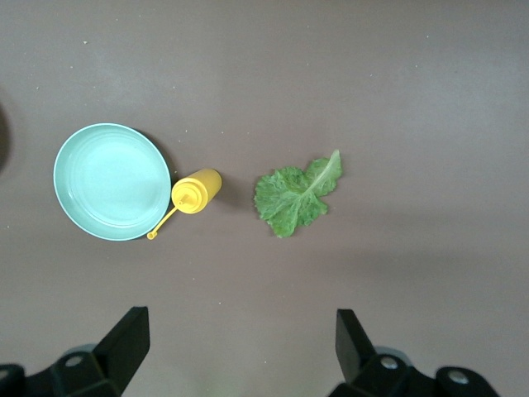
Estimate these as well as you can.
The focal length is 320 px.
**Suppose wrapping paper unrolled sideways across the frame reached the yellow squeeze bottle near [192, 193] first and the green lettuce leaf second. Which edge, right or left, did it start at?**
left

**To wedge a folded napkin into the gap between the green lettuce leaf and the yellow squeeze bottle near [192, 193], which side of the green lettuce leaf should it go against, from the camera's view: left or right?**
left

